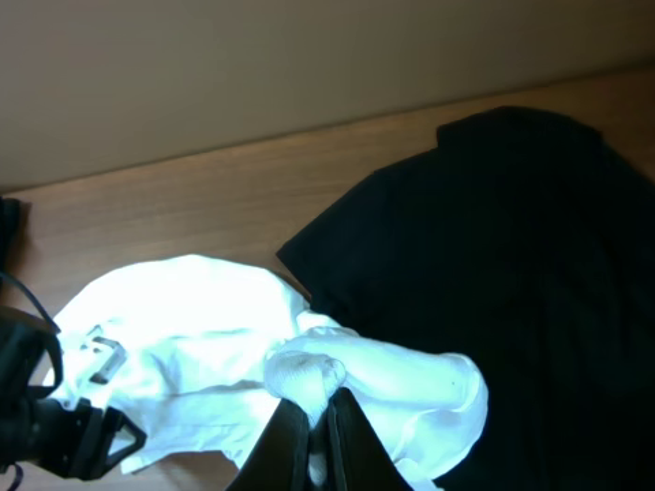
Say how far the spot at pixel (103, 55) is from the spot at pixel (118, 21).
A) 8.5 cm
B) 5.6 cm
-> B) 5.6 cm
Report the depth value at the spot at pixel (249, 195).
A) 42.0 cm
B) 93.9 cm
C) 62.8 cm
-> C) 62.8 cm
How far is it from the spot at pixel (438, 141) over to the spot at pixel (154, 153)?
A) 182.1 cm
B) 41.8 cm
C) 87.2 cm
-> B) 41.8 cm
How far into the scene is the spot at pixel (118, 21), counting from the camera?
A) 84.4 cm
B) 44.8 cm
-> B) 44.8 cm
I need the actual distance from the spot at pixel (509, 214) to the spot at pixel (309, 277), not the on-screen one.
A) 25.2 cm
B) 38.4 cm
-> A) 25.2 cm
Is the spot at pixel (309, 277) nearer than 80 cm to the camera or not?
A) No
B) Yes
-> B) Yes
